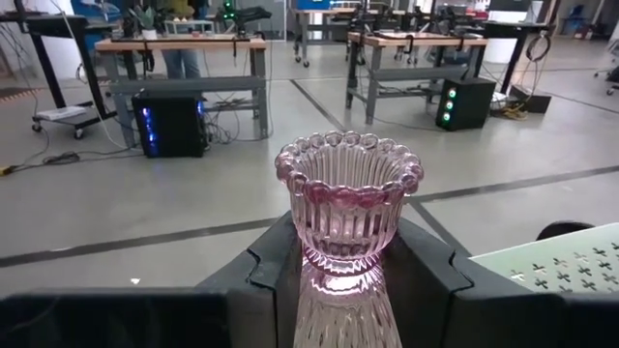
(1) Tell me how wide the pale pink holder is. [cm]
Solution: Approximately 3.8 cm.
